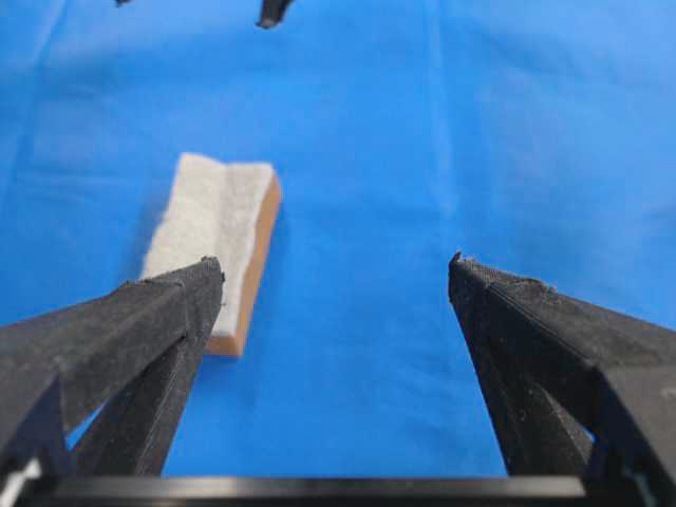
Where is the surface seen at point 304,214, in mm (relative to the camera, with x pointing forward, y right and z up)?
(389, -12, 20)

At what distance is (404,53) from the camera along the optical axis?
46.1cm

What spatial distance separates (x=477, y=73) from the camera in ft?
1.488

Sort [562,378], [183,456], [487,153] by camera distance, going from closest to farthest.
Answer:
[562,378], [183,456], [487,153]

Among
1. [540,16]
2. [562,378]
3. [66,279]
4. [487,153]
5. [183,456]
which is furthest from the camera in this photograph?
[540,16]

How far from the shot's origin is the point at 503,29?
47.7 cm

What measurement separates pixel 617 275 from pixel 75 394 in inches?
13.45

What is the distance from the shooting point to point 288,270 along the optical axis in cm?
36.9

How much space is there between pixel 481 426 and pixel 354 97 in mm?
223

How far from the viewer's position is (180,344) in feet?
0.468

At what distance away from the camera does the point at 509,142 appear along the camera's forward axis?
422 millimetres

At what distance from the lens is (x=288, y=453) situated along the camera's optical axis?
0.317m

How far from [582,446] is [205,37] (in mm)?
405

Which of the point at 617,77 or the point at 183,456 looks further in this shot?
the point at 617,77

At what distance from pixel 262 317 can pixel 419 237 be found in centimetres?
10.1

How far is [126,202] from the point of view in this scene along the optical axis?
391 millimetres

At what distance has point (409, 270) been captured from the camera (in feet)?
1.216

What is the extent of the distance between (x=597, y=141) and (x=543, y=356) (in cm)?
35.6

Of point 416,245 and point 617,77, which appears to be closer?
point 416,245

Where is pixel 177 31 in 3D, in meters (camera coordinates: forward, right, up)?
(0.465, -0.103, 0.151)

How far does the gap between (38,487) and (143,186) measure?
32.7 cm

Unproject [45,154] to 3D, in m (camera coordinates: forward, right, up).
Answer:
(0.406, -0.170, 0.057)
